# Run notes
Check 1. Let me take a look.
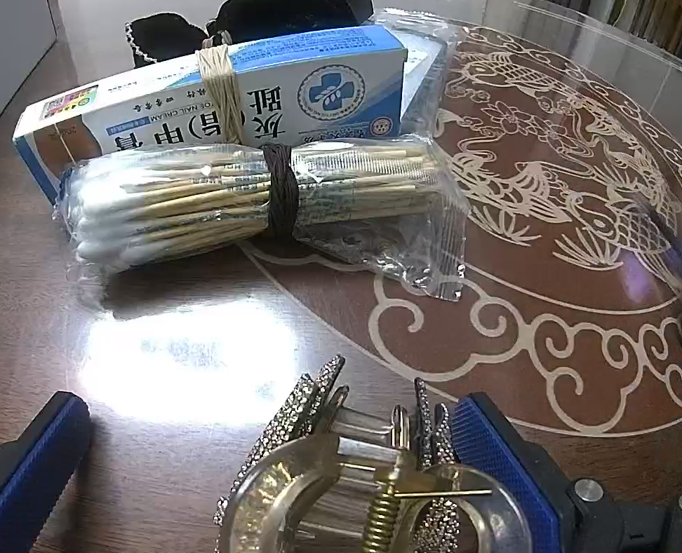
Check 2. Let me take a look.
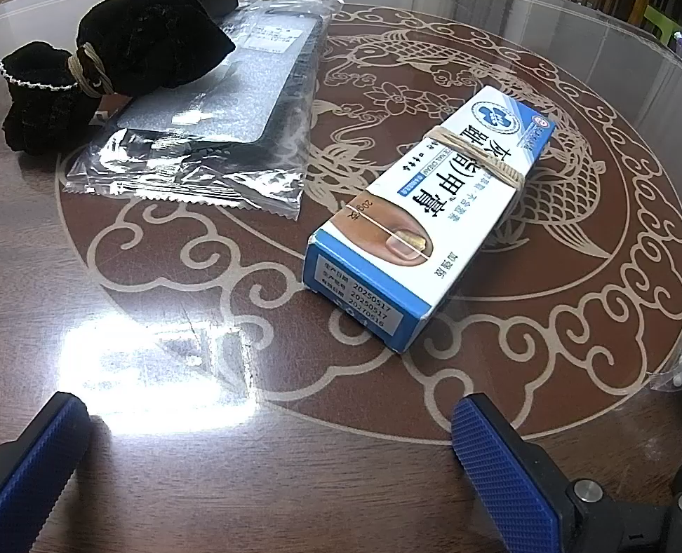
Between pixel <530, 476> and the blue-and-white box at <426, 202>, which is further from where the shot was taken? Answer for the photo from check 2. blue-and-white box at <426, 202>
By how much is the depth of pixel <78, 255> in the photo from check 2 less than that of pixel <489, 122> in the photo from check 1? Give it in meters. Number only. 0.085
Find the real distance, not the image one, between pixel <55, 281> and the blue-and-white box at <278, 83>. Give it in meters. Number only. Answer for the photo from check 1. 0.106
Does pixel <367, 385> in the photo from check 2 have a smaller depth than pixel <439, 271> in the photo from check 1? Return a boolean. True
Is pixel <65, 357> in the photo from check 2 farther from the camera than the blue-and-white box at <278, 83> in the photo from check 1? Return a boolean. False
